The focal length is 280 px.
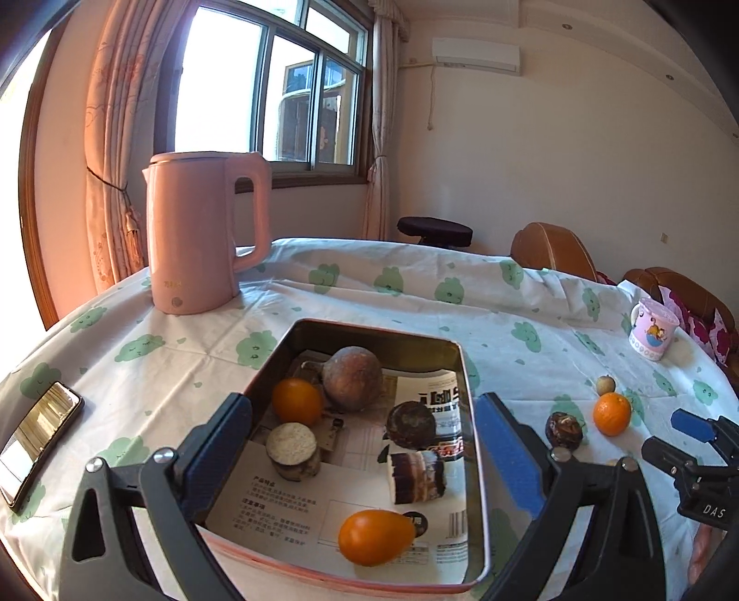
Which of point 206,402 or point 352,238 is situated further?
point 352,238

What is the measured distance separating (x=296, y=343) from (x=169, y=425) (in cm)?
13.8

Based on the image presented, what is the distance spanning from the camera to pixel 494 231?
2244 mm

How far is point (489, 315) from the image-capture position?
378 mm

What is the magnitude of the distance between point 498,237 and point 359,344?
2.451m

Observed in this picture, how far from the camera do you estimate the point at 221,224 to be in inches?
12.77

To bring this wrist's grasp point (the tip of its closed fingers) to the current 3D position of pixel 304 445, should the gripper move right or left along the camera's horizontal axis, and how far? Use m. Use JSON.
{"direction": "left", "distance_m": 0.034}

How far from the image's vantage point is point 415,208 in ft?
8.046

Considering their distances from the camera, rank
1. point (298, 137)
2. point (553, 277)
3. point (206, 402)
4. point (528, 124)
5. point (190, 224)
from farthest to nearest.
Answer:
point (528, 124) > point (298, 137) > point (553, 277) > point (190, 224) > point (206, 402)

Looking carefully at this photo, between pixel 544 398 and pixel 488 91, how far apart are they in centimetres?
267.3

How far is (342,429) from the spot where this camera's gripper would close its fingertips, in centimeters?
8.8

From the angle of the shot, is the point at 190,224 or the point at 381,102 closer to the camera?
the point at 190,224

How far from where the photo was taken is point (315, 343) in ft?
0.873

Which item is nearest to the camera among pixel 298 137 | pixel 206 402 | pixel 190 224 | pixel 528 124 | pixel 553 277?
pixel 206 402

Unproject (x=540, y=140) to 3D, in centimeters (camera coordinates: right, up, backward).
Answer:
(153.0, 150.0, -170.3)

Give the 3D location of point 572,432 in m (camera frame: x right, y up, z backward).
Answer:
(0.175, -0.096, -0.171)

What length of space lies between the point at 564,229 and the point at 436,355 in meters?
1.564

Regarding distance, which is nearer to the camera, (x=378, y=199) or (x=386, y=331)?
(x=386, y=331)

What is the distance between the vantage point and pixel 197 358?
0.832 ft

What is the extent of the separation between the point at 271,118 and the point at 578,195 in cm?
244.4

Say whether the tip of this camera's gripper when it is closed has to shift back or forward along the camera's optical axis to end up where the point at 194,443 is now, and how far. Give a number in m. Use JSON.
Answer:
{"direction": "back", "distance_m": 0.060}

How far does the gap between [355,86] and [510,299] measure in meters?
2.308

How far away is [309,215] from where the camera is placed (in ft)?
5.517

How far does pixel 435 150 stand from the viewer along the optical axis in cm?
214.8

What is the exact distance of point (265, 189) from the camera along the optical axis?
33.0 cm

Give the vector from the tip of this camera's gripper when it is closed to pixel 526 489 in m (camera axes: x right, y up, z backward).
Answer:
(0.048, -0.016, 0.070)

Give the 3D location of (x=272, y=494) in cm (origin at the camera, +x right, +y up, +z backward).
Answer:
(-5.6, -11.2, -14.6)
